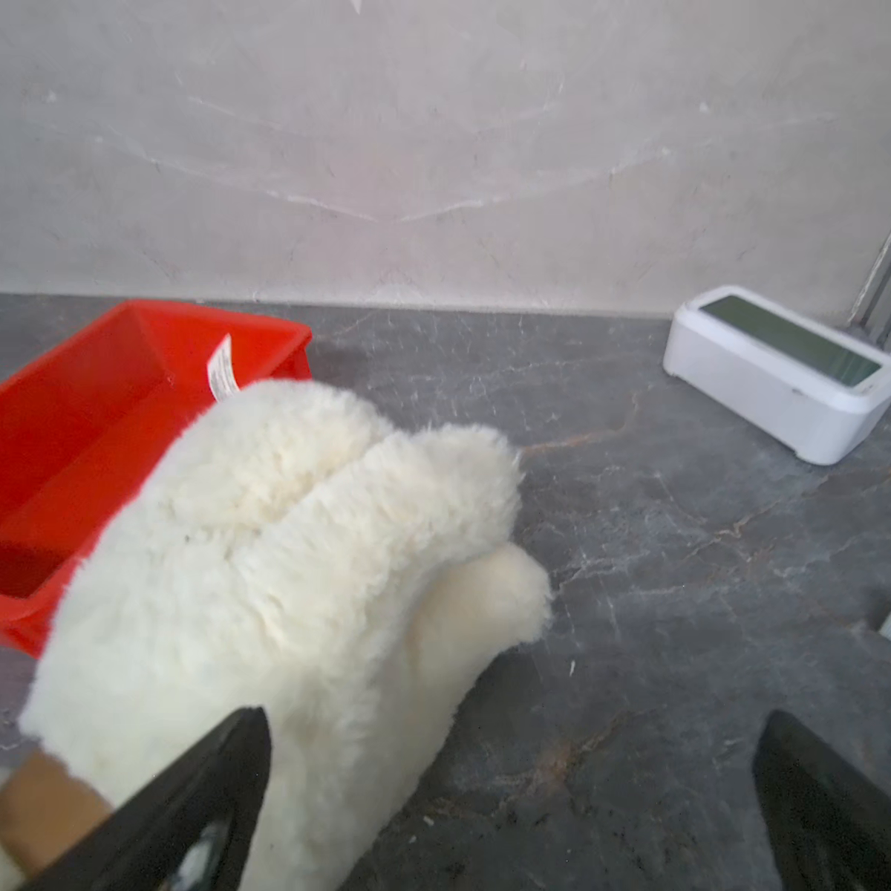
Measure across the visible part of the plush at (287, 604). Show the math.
Physical size: about 13.1 cm
Edges: (142, 488), (447, 733)
Size in the image = sqrt((447 - 142)^2 + (733 - 488)^2) = 391 px
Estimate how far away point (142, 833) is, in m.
0.062
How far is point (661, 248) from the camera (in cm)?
43.8
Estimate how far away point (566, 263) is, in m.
0.448
